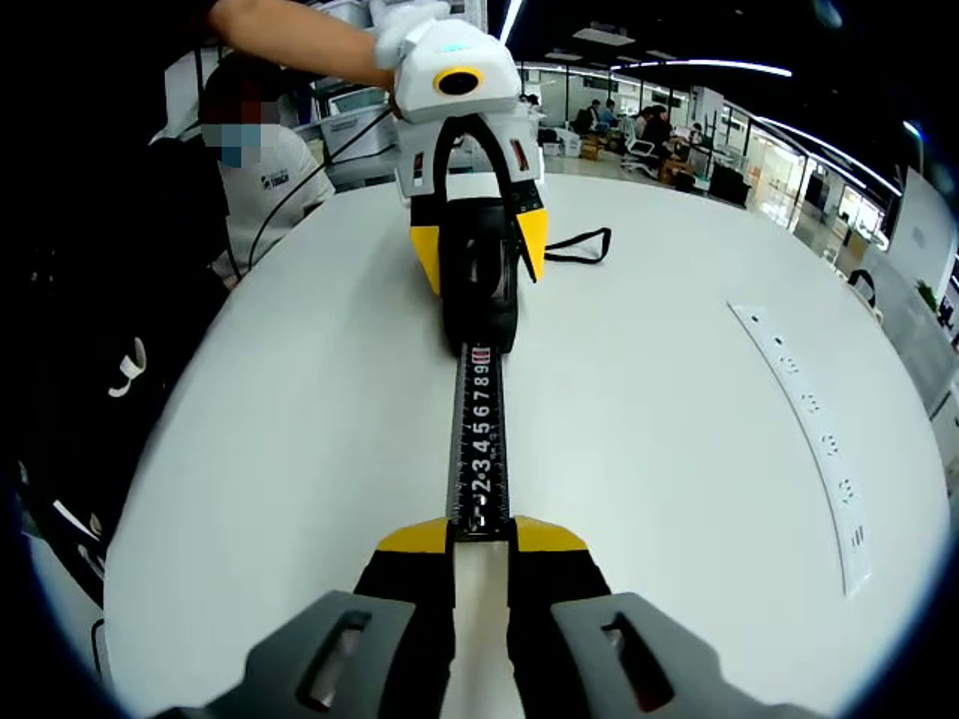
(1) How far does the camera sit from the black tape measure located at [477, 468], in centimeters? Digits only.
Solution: 13.3
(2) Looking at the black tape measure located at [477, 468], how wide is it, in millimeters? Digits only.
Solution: 24
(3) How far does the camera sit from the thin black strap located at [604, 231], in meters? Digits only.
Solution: 0.274
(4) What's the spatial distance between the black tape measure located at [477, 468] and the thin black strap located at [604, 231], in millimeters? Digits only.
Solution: 257
